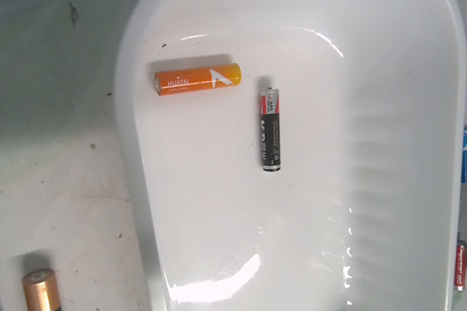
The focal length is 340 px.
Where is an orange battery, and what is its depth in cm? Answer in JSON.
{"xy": [199, 79], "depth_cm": 16.4}
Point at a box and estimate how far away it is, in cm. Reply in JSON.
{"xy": [451, 117], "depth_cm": 16.7}
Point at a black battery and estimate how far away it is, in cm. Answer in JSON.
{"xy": [269, 129], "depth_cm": 18.7}
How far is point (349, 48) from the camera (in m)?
0.20
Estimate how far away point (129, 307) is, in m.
0.18
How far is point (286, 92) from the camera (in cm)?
19.3
